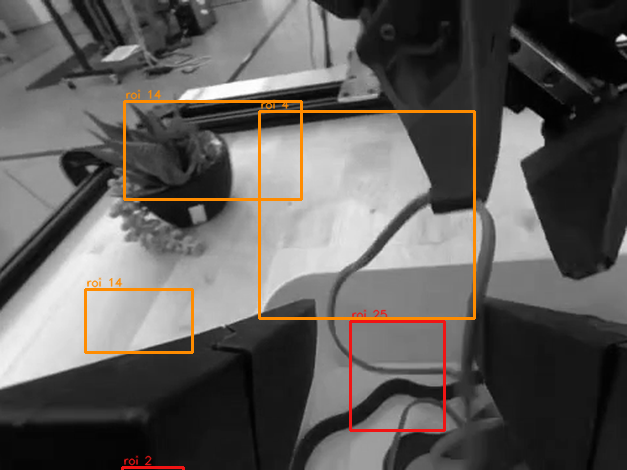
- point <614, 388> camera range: 2.2 in
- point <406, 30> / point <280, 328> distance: 4.1 in
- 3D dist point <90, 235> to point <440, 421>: 16.0 in
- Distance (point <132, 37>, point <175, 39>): 15.4 in
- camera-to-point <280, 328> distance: 3.1 in
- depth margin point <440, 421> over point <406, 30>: 3.5 in
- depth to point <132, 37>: 158.5 in
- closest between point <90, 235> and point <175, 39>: point <90, 235>
